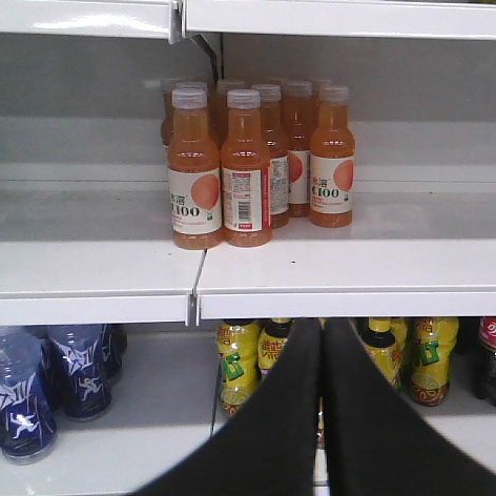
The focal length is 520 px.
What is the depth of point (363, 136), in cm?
87.4
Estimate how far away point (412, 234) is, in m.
0.739
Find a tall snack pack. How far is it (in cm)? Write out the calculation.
Position in the image: (434, 333)
Endpoints: (413, 358), (449, 362)
Span in the image = √((449 − 413)² + (362 − 358)²) = 36 px
Physical span ≈ 5.7 cm
Distance from the camera = focal length × physical span ÷ span in the image = 520 × 5.7 ÷ 36 = 82.3 cm
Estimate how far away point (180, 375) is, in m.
0.898
